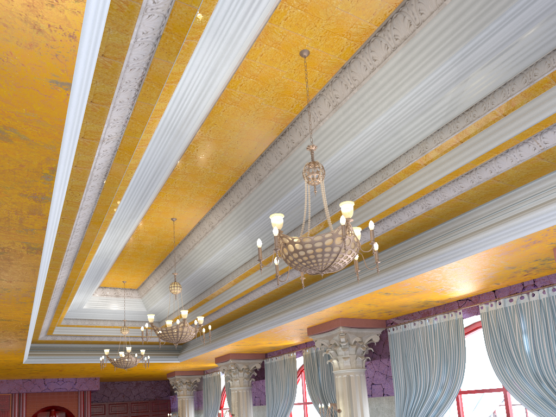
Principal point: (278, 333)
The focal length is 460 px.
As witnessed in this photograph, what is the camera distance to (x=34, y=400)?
52.6 ft

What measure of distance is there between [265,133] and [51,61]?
3.81m

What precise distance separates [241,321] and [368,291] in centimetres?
457

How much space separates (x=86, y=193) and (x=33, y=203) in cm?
116

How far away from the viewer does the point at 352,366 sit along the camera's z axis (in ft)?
27.4

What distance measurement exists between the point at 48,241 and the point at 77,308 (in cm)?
800

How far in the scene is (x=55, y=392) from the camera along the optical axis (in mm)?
16401

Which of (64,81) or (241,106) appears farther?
(241,106)

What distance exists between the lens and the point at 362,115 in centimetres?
456

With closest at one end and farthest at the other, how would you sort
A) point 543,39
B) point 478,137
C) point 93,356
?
point 543,39 → point 478,137 → point 93,356

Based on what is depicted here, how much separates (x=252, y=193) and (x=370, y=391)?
450 centimetres

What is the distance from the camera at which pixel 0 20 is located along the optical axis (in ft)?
5.60

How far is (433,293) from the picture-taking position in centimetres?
665

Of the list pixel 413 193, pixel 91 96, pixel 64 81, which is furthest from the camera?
pixel 413 193

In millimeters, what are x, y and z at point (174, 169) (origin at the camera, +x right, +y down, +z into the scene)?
(-1366, -2152, 6107)

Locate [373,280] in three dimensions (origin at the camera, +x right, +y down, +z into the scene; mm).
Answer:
(1269, -703, 6155)

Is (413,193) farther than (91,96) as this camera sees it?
Yes

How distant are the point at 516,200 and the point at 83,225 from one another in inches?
180

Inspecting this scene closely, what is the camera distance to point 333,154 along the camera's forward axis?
16.6ft

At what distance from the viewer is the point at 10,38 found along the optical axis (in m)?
1.79

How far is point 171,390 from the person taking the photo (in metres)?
20.2

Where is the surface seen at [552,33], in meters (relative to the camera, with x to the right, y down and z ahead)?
(2.00, -2.18, 3.39)

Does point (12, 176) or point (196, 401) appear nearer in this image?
point (12, 176)
